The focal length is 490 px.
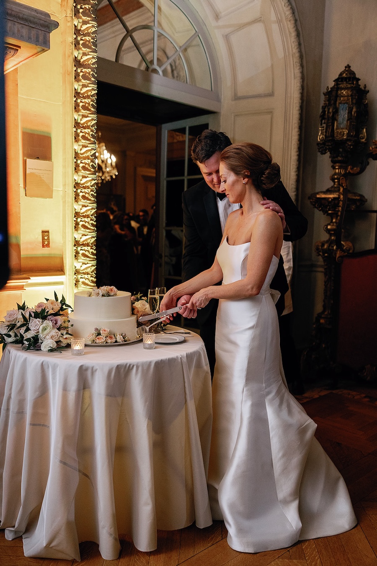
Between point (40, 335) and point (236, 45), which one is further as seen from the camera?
point (236, 45)

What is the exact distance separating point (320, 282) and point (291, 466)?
331 cm

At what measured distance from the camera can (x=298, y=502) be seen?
7.13 ft

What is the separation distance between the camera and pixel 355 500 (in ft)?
8.34

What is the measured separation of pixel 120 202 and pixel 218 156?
5.35m

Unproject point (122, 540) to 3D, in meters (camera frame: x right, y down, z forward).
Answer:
(-0.28, 1.11, 2.11)

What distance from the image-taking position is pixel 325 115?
4.52m

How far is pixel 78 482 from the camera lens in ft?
6.34

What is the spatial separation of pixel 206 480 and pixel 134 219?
5.21 m

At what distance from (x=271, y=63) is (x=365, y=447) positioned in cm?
368

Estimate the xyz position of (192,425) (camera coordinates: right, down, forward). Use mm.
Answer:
(17, 598, 2057)

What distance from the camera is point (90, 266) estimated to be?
337 cm

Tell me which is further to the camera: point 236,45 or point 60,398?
point 236,45

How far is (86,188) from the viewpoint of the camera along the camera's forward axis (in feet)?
10.8

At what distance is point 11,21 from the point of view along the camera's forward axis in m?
2.33

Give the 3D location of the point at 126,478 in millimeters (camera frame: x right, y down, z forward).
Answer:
(-254, 799, 2006)

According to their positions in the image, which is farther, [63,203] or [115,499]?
[63,203]

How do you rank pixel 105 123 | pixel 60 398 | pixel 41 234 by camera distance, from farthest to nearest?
pixel 105 123
pixel 41 234
pixel 60 398

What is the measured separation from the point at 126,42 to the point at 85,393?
327cm

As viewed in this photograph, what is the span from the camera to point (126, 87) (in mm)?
4023

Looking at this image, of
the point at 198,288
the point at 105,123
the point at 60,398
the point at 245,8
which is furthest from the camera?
the point at 105,123

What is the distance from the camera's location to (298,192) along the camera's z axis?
4914mm

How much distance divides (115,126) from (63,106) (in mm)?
5223
